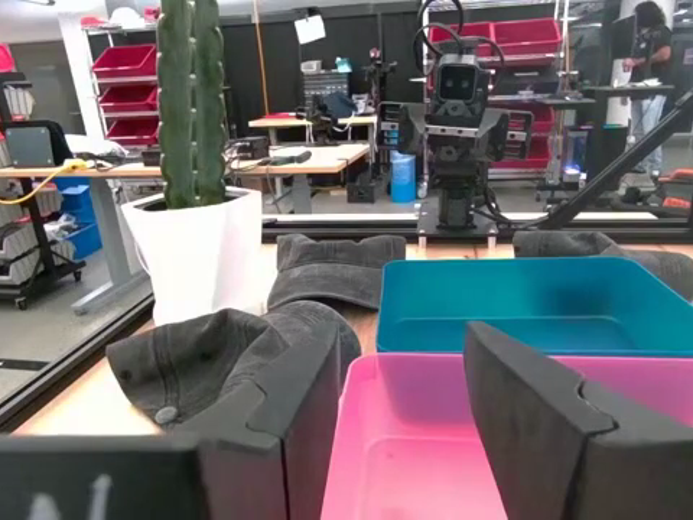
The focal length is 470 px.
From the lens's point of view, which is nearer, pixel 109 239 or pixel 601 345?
pixel 601 345

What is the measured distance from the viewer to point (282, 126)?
3.414m

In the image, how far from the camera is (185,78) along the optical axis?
1.477 ft

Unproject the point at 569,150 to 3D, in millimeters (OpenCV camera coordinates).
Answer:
(1631, -797, 3355)

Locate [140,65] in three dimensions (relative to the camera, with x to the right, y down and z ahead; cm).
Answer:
(-173.0, -163.4, 398.0)

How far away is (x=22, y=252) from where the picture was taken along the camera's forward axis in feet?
8.373

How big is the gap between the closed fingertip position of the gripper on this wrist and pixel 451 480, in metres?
0.244

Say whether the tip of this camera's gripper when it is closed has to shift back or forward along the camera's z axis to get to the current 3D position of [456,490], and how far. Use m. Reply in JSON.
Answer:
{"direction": "forward", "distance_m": 0.192}

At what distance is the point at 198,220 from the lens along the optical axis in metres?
0.469

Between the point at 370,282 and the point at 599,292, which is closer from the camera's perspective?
the point at 599,292

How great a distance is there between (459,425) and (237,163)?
6.134 ft

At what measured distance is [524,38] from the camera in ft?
11.286

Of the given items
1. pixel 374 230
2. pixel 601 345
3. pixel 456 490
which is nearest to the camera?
pixel 456 490

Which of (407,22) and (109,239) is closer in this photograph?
(109,239)

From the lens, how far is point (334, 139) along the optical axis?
11.107ft

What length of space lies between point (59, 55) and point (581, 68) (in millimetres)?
4265

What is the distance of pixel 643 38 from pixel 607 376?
383.0cm

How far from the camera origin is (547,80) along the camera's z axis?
3416 millimetres

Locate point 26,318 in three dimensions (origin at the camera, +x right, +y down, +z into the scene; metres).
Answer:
(-1.631, 0.299, 2.417)

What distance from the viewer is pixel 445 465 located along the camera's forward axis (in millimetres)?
322

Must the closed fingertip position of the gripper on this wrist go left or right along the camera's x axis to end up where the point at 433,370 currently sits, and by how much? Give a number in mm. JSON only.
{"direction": "right", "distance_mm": 48}

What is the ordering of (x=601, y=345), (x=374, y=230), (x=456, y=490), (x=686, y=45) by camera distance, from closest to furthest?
(x=456, y=490) < (x=601, y=345) < (x=374, y=230) < (x=686, y=45)

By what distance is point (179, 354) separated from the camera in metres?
0.407

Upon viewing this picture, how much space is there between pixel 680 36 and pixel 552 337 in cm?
388.0

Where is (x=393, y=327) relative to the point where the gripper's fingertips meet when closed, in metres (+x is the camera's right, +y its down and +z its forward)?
(0.037, 0.052, 0.391)

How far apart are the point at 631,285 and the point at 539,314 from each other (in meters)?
0.096

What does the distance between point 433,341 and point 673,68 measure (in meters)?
3.888
